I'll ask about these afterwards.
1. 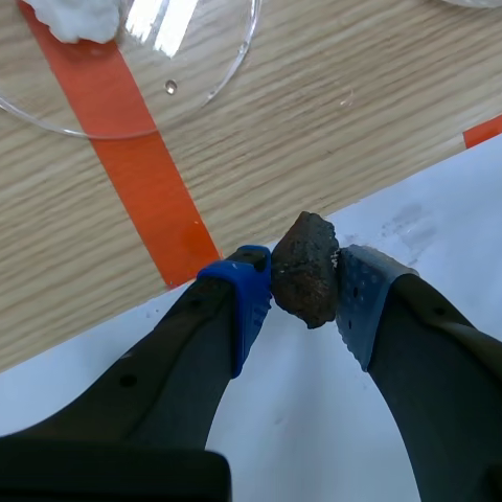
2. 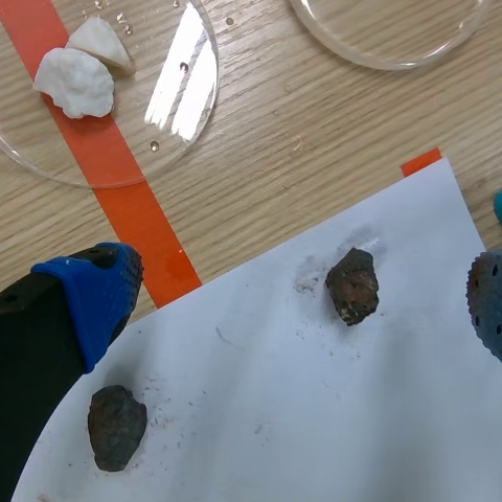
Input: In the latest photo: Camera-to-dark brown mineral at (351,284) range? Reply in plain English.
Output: It's about 6.1 inches away.
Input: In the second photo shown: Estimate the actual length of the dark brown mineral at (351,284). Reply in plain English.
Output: close to 1.1 inches
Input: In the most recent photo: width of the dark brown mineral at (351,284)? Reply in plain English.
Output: I'd estimate 0.7 inches.
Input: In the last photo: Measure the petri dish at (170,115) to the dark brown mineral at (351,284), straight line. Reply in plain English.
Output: I get 3.8 inches.
